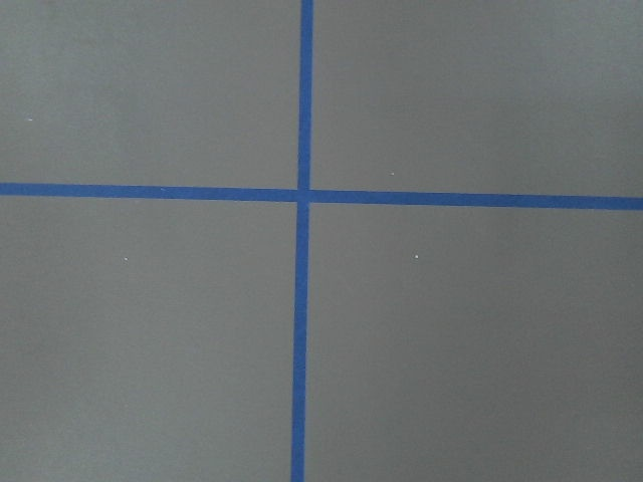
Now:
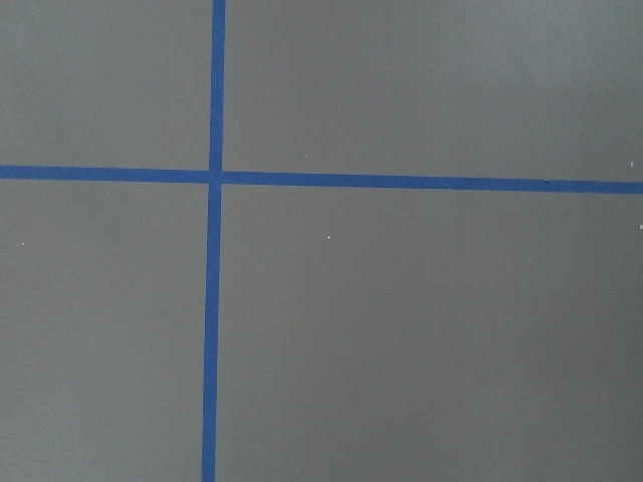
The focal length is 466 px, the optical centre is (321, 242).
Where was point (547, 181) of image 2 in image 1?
out of view
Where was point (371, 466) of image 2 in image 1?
out of view
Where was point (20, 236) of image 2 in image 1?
[122, 252]
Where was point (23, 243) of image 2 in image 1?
[124, 259]
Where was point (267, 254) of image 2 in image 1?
[354, 272]
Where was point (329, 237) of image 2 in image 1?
[416, 255]
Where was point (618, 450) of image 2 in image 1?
out of view
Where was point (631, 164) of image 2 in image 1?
out of view
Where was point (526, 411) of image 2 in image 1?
out of view
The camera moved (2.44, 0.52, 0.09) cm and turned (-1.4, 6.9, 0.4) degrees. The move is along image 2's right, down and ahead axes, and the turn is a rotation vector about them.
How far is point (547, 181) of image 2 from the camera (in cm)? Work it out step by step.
Same point in image 1: out of view, so can't triangulate
Estimated depth ≈ 38.6 cm
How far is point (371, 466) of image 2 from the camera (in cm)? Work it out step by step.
Same point in image 1: out of view, so can't triangulate
Estimated depth ≈ 36.8 cm
